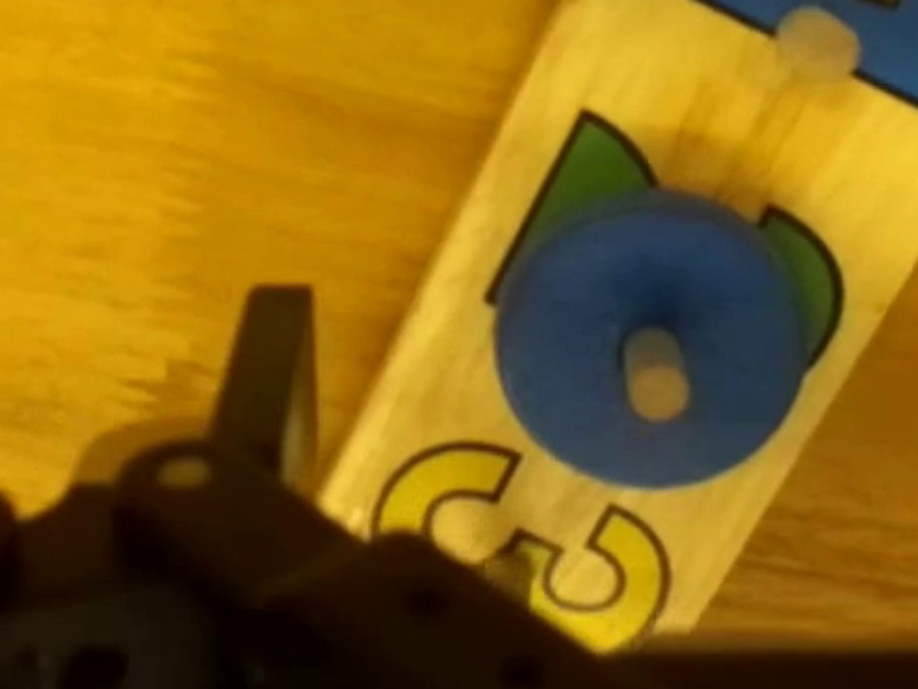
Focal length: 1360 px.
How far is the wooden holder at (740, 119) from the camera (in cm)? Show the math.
Real size ≈ 5.7 cm
Edges: (506, 111), (888, 305)
Apparent size = sqrt((888 - 506)^2 + (305 - 111)^2) = 428 px
Depth = focal length * real size / apparent size = 1360 * 5.7 / 428 = 18.1 cm
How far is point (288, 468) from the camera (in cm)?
12.7
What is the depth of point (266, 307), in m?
0.147
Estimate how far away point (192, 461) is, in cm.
11.3
